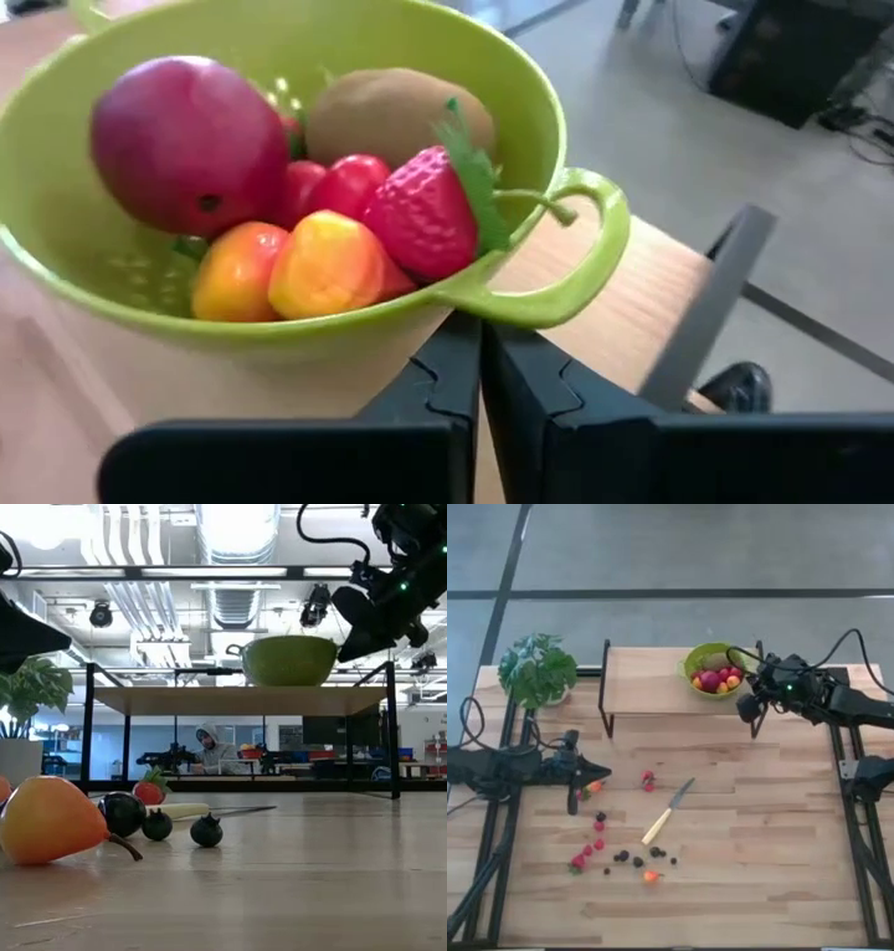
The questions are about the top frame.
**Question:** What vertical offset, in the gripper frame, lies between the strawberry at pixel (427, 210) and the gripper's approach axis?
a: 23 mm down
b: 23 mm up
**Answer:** b

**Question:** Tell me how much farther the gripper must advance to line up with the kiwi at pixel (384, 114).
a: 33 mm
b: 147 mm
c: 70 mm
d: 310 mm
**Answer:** c

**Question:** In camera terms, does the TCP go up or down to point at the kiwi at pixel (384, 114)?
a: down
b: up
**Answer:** b

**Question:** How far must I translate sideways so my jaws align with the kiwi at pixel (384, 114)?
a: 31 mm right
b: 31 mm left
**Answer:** b

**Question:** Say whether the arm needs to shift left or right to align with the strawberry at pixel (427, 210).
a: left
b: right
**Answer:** a

